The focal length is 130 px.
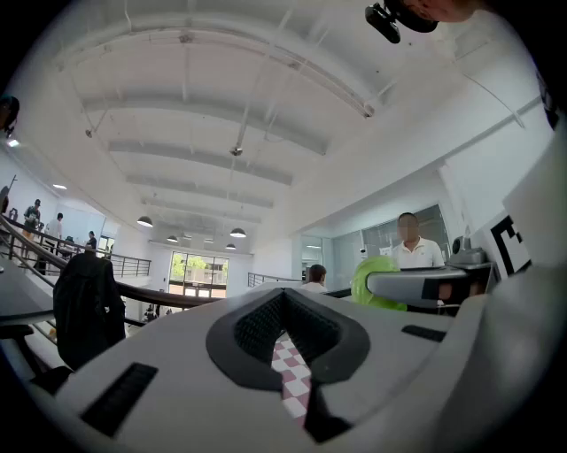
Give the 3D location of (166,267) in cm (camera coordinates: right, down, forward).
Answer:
(-570.0, 208.6, 514.5)

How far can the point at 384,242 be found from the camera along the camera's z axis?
3.074 meters

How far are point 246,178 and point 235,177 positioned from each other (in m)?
0.338

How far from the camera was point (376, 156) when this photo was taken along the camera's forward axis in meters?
1.573

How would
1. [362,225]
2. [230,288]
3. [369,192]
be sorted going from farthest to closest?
[230,288], [362,225], [369,192]

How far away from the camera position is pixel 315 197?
9.354 feet

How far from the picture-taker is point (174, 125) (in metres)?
1.939

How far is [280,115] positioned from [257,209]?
143.03 inches

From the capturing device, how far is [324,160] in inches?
108.01

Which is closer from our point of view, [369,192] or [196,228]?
[369,192]

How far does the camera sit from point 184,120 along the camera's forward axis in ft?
6.252

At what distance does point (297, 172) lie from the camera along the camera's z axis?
11.835 feet

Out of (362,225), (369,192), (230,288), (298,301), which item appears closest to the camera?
(298,301)

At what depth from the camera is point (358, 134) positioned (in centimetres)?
190.9

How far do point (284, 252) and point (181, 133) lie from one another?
13.748 feet

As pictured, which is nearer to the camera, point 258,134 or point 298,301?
point 298,301

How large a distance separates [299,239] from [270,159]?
242.9cm

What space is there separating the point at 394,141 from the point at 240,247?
6839 mm

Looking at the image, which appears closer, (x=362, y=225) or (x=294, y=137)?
(x=294, y=137)

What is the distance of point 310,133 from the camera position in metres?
2.364

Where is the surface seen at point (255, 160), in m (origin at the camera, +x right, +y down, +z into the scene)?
(-0.700, -1.652, 3.189)

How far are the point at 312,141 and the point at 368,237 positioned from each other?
3.045 metres

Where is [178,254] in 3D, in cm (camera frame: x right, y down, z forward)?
(-514.1, 144.9, 553.9)
